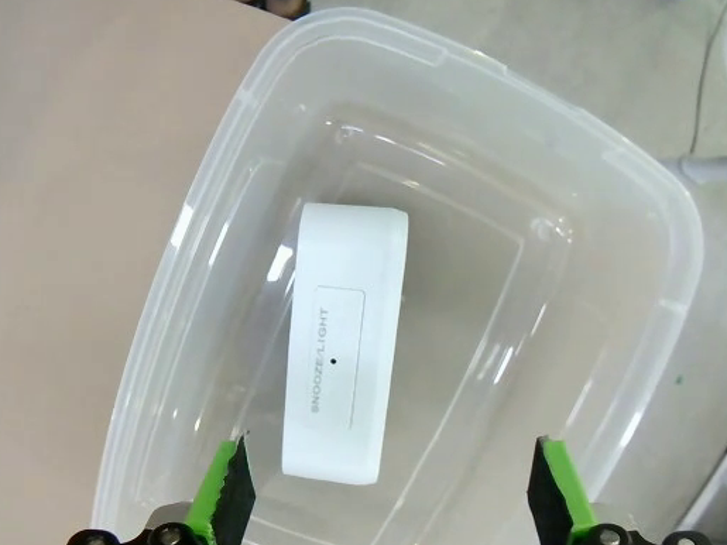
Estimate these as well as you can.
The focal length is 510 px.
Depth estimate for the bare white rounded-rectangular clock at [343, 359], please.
9 in
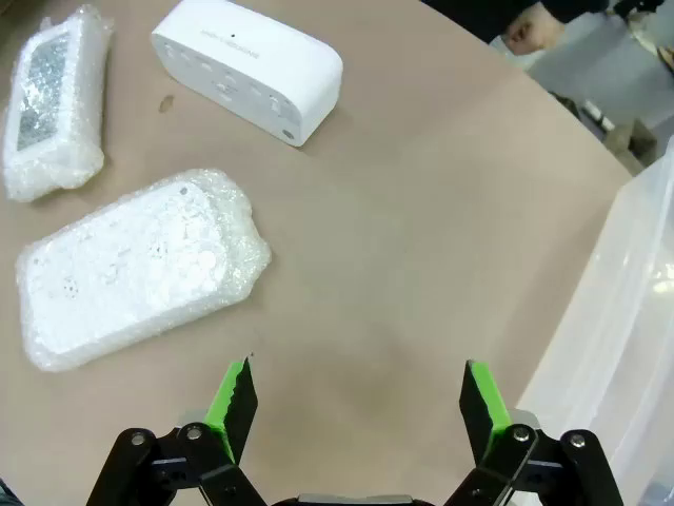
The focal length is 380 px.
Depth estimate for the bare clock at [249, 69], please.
8 in
